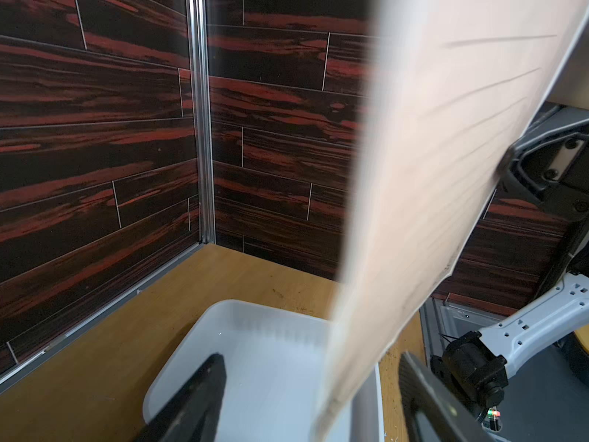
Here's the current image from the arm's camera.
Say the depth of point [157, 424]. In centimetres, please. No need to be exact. 7
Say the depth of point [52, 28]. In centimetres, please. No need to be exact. 40
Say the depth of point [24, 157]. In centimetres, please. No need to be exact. 40
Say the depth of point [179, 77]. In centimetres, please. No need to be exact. 65
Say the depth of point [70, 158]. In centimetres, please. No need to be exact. 46
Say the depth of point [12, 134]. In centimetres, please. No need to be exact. 39
